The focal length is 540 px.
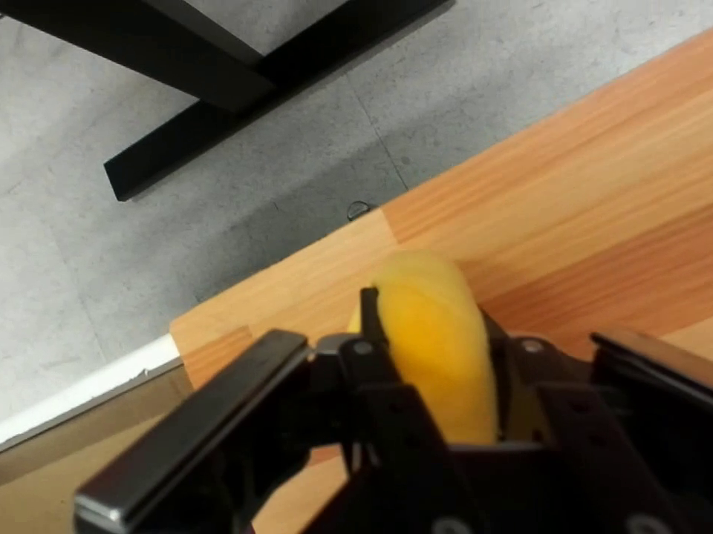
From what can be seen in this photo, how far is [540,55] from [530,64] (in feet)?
0.047

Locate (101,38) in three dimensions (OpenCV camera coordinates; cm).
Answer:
(-25.1, -22.6, 52.2)

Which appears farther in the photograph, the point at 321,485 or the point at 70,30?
the point at 70,30

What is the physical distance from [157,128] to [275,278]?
2.411 ft

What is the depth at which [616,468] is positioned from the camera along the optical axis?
0.085 metres

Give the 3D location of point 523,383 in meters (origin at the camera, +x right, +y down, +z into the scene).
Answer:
(0.034, 0.024, 0.113)

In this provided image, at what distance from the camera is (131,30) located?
1.741 ft

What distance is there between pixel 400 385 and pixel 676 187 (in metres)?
0.119

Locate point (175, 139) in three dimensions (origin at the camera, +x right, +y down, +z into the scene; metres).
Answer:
(-0.284, -0.201, 0.840)

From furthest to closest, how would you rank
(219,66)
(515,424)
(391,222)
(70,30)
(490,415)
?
(219,66), (70,30), (391,222), (490,415), (515,424)

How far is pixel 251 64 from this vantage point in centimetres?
72.5

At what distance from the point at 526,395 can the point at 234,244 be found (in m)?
0.779

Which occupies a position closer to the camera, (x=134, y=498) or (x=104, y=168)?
(x=134, y=498)

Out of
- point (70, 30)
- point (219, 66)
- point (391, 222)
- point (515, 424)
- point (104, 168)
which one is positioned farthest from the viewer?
point (104, 168)

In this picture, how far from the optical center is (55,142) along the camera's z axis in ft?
3.074

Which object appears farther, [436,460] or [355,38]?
[355,38]

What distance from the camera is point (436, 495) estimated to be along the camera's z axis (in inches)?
3.00

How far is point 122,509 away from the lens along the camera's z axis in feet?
0.254

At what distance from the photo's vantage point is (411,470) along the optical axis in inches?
3.22

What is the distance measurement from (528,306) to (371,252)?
0.057 metres

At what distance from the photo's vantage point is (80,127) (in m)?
0.919

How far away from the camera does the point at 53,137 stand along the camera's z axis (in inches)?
36.92

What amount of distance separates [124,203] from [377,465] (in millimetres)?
918
